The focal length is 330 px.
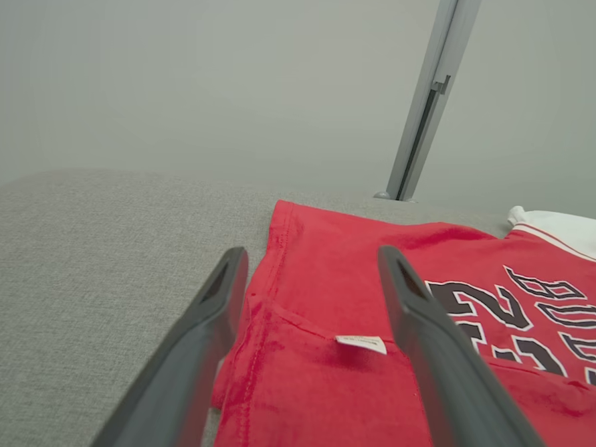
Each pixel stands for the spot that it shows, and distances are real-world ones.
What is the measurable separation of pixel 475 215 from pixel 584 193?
0.527 metres

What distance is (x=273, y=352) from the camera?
0.193 m

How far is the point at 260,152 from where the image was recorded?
72.7 centimetres

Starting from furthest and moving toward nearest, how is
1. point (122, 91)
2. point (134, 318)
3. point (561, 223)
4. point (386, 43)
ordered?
point (122, 91)
point (386, 43)
point (561, 223)
point (134, 318)

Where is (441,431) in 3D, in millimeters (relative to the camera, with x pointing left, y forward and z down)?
(-28, 61, 41)

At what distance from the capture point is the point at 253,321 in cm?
20.5

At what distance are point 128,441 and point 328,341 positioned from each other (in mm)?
161

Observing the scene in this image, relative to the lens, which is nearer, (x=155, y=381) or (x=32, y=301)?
(x=155, y=381)

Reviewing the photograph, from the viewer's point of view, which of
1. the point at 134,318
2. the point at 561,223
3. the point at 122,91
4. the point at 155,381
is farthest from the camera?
the point at 122,91

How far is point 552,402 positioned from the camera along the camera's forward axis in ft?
0.579

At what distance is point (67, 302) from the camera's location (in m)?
0.223

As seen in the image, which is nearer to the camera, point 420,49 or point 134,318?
point 134,318

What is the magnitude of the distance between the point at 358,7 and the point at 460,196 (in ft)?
1.477

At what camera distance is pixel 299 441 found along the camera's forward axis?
0.153 m

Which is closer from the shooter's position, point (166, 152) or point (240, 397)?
point (240, 397)

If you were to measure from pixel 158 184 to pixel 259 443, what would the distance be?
0.321m

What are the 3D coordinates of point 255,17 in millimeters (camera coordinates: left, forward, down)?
(76, 600, -373)

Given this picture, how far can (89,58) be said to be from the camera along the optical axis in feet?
2.126

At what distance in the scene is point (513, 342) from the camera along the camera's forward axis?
218 millimetres

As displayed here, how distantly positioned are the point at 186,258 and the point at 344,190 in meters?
0.536

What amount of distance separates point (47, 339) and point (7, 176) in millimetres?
802

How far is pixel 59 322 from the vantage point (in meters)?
0.209

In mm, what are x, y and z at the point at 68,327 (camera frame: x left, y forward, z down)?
(141, 206, 64)
